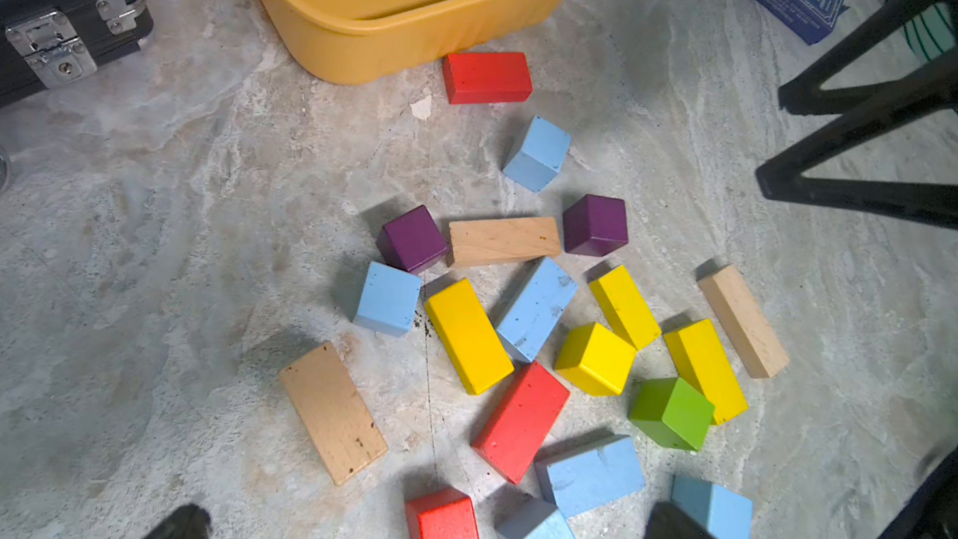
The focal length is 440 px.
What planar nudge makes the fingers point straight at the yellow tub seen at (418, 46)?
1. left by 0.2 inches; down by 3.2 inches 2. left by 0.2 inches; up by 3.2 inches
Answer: 2
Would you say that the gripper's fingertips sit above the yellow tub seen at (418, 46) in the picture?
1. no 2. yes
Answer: 1
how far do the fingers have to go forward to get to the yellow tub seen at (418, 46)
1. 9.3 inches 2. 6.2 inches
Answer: 1
